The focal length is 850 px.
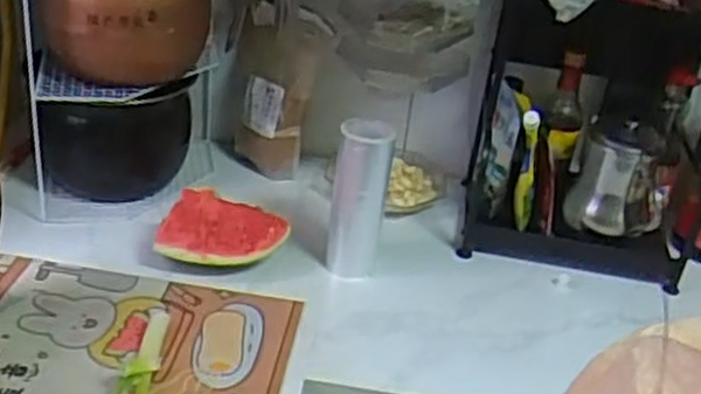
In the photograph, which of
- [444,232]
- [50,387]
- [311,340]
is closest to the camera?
[50,387]

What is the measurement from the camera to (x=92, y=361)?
0.923m

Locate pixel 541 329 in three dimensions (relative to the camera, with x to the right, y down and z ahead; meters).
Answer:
(0.236, 0.163, 1.048)

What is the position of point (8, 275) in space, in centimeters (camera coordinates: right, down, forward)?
(-41.7, 9.5, 104.3)

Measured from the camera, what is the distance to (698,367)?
28.6cm

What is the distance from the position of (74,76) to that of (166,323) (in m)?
0.359

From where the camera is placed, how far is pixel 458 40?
115.6cm

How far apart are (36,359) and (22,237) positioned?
23.9cm

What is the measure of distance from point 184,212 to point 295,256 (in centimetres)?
15.5

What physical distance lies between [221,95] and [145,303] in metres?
0.432

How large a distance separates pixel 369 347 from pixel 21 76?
641mm

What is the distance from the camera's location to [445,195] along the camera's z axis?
4.291 feet

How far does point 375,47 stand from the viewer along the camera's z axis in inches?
44.07

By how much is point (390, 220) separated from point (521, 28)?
33.3 cm

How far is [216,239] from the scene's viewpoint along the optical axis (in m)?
1.071

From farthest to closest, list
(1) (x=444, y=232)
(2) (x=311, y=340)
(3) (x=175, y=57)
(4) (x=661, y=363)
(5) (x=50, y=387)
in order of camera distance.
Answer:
(1) (x=444, y=232) > (3) (x=175, y=57) > (2) (x=311, y=340) > (5) (x=50, y=387) > (4) (x=661, y=363)

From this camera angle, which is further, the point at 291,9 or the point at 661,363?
the point at 291,9

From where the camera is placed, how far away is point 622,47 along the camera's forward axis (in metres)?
1.245

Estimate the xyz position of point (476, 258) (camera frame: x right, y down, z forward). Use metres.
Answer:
(0.176, 0.087, 1.186)

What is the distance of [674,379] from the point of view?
0.949 ft

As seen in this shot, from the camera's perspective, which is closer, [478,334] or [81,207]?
[478,334]

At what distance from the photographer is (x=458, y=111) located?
1.373 meters

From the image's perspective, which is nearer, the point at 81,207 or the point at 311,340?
the point at 311,340
